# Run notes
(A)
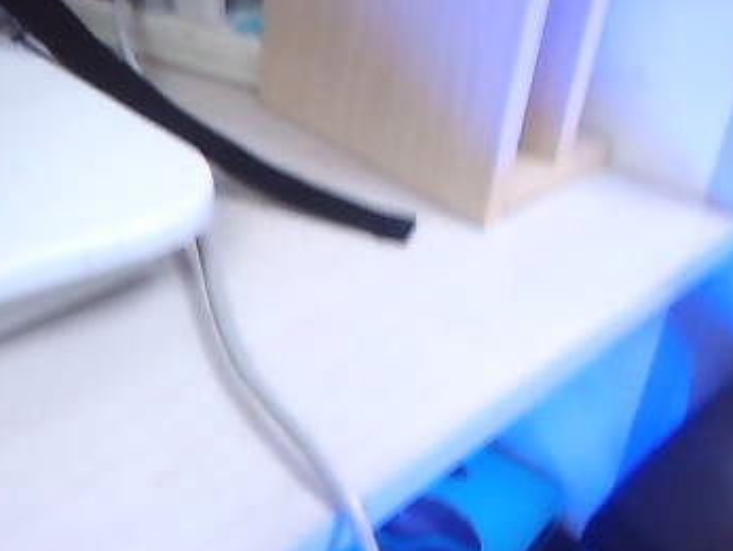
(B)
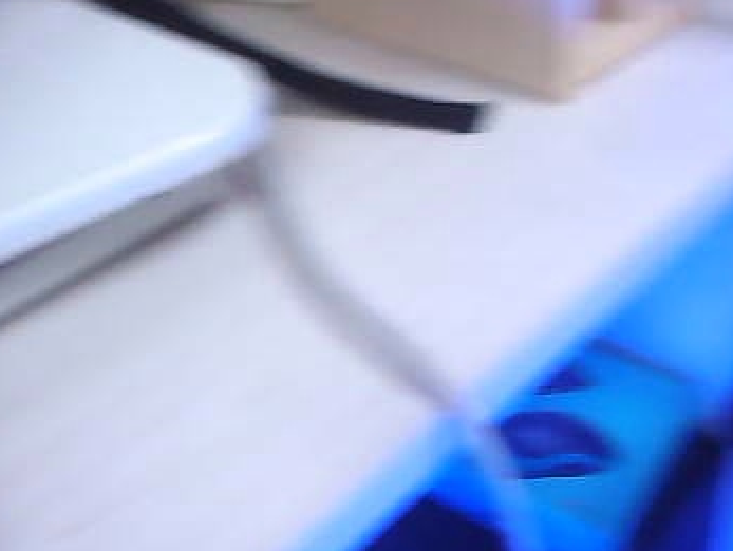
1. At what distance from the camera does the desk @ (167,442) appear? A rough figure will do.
~328mm.
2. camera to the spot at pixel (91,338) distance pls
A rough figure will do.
~374mm.
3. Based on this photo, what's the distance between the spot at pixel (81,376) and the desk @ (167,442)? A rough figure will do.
~53mm.
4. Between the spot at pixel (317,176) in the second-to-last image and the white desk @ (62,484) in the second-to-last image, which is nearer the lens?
The white desk @ (62,484) in the second-to-last image.
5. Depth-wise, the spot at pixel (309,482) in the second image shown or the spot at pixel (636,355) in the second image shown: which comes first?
The spot at pixel (309,482) in the second image shown.
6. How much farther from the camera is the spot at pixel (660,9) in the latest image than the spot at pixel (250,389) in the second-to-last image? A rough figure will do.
128mm.
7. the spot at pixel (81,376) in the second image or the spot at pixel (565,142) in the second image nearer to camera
The spot at pixel (81,376) in the second image.
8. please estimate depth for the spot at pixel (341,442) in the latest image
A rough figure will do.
~322mm.
